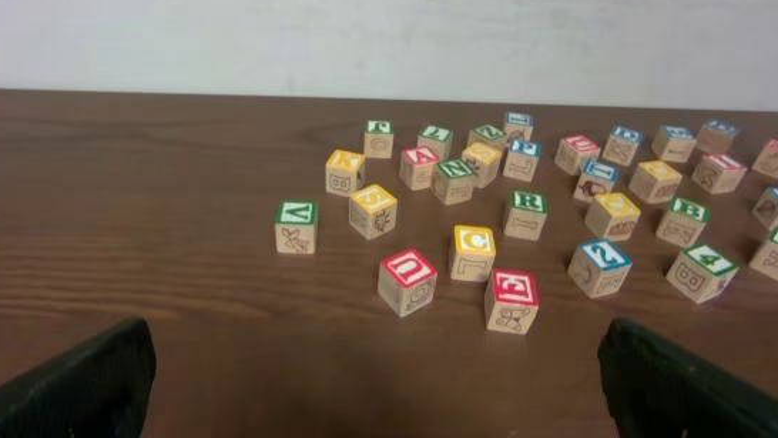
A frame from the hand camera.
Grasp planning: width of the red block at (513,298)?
3.3 cm
